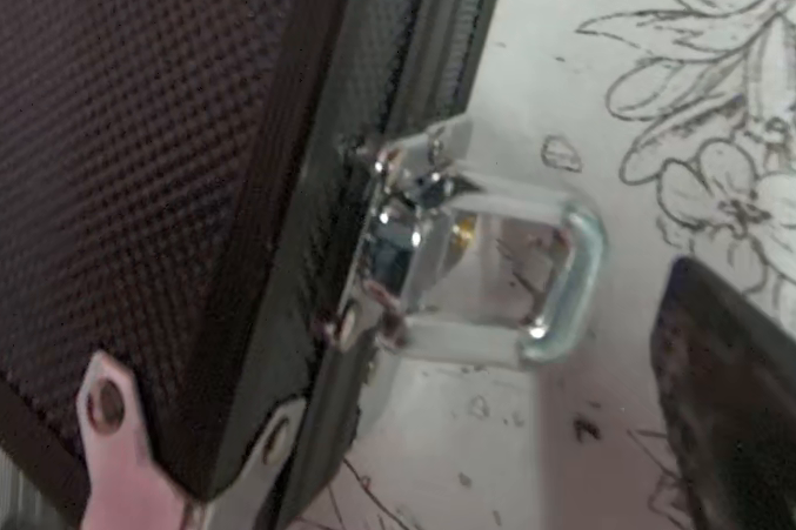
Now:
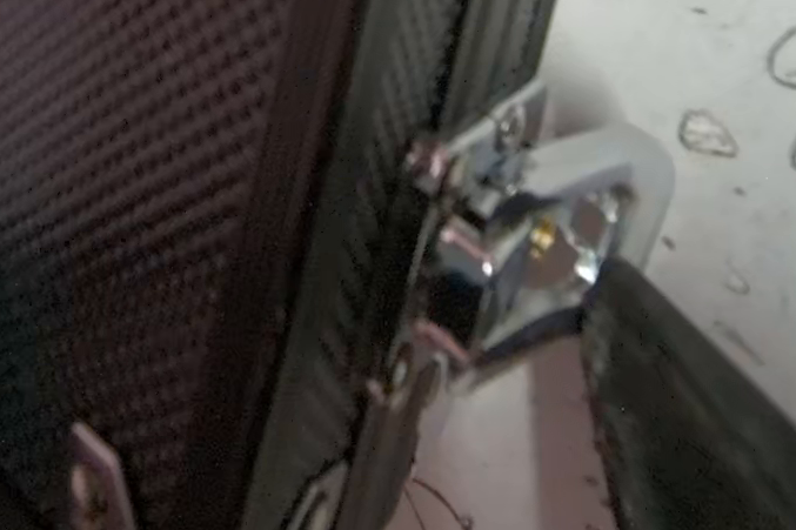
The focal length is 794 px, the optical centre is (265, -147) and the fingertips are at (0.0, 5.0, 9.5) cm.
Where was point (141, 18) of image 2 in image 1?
[172, 34]
